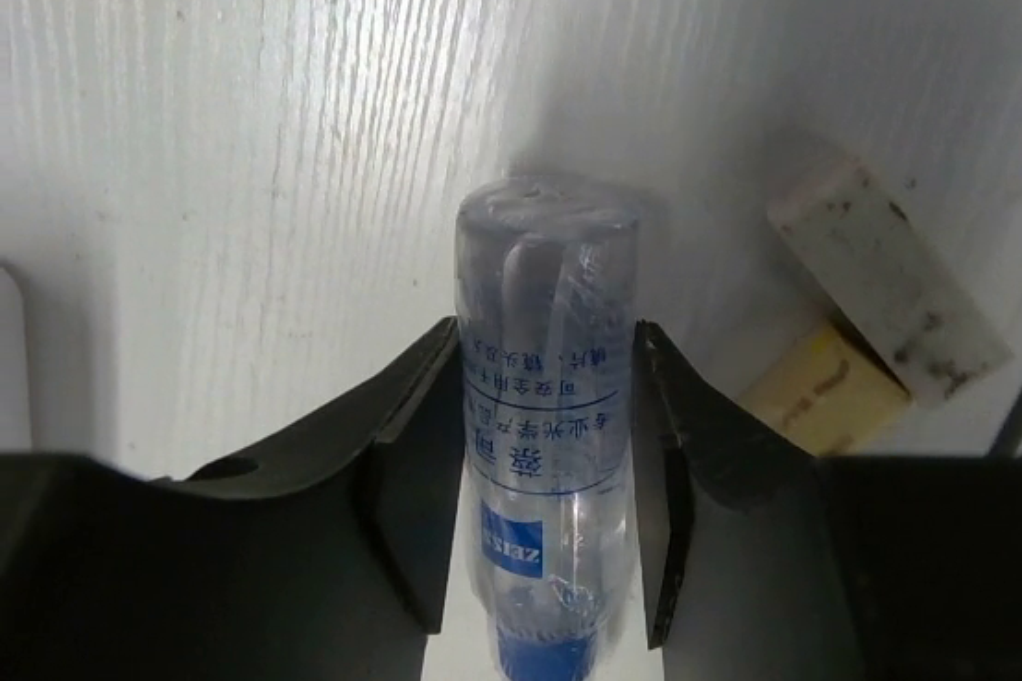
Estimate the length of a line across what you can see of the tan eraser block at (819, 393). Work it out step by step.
Actual size ~ 2.5 cm
Opposite edges: (782, 356), (868, 442)
Apparent size = sqrt((868 - 782)**2 + (442 - 356)**2) = 122 px
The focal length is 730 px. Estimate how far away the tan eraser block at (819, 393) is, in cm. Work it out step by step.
Distance from the camera = focal length * actual size / apparent size = 730 * 2.5 / 122 = 15.0 cm
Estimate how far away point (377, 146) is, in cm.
14.4
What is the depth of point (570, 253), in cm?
12.1
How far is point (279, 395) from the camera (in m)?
0.167
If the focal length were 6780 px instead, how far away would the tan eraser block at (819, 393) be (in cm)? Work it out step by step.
Distance from the camera = focal length * actual size / apparent size = 6780 * 2.5 / 122 = 138.9 cm
